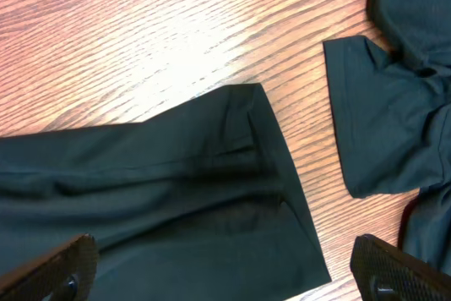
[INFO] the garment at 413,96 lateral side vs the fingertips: Right
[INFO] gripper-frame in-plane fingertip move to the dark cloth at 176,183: Left 4.8 cm, down 7.4 cm
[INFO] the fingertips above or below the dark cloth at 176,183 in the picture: Below
